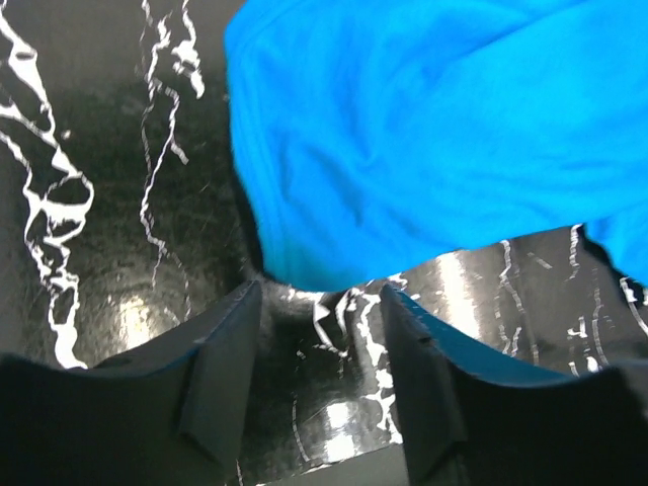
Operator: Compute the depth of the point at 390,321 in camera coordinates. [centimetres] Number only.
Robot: 13.4
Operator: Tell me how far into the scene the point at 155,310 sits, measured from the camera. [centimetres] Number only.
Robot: 16.5
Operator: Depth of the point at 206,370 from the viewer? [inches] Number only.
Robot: 3.3
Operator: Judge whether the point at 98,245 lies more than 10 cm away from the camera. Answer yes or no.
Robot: Yes.
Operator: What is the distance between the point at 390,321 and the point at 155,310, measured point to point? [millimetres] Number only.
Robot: 98
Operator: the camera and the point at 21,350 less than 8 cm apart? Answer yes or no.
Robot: No.
